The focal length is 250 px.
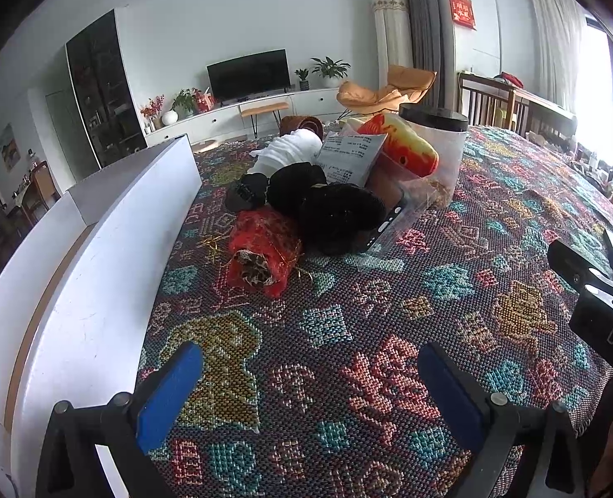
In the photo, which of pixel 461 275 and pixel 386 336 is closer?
pixel 386 336

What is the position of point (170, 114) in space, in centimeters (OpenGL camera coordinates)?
(-158.1, 161.6, -239.5)

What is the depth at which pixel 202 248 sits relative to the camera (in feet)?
0.951

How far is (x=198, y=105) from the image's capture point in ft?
7.876

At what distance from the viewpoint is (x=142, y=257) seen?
223mm

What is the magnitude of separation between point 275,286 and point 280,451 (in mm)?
118

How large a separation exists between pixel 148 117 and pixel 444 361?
11.254ft

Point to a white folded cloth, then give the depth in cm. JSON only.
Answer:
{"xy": [293, 148], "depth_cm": 31.0}

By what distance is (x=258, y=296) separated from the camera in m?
0.225

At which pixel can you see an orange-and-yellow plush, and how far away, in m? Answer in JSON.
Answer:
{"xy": [404, 140], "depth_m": 0.222}

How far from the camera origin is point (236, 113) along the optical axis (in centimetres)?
249.9

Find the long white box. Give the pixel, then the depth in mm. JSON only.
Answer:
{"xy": [99, 243], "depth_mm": 154}

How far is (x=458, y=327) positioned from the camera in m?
0.173

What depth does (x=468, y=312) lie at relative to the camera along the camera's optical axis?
7.12 inches

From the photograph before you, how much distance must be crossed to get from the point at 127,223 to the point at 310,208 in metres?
0.175

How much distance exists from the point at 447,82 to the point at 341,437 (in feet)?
9.864

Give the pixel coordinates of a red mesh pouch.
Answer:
(264, 251)

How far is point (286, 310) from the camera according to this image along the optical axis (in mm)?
210

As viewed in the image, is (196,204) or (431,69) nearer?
(196,204)

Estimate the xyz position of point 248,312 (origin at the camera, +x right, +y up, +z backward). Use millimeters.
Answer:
(-50, -55, -212)

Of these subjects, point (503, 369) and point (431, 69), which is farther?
point (431, 69)
